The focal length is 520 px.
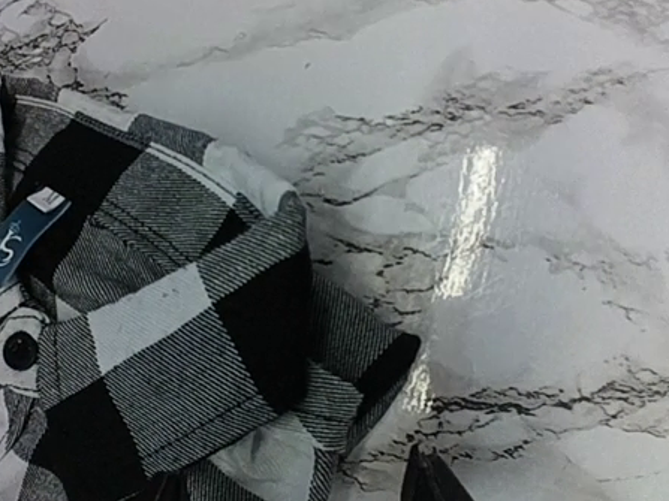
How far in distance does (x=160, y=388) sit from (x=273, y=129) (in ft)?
0.336

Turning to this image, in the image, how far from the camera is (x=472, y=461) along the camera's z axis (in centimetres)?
14.8

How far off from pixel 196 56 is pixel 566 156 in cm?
14.5

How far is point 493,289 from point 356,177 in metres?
0.057

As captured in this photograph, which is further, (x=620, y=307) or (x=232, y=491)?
(x=620, y=307)

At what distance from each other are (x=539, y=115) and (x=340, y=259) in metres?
0.082

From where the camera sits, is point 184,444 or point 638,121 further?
point 638,121

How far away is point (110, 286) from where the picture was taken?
13.7 centimetres

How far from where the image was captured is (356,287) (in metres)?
0.165

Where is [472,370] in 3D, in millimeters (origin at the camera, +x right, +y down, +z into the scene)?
(43, 37, 153)

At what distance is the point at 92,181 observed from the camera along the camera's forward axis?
0.485ft

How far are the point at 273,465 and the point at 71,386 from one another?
0.059 metres

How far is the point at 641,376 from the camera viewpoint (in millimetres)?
139

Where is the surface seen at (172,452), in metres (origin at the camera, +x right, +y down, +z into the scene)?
(-0.037, 0.048, 0.112)

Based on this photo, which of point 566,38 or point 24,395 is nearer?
point 24,395

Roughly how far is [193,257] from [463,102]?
101mm

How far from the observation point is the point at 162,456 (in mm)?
112

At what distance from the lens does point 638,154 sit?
14.9 centimetres

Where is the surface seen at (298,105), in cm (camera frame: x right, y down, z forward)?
(-1.2, -5.2, 17.9)

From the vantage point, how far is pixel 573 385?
0.474 feet

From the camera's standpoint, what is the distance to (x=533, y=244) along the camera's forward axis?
15.4 cm
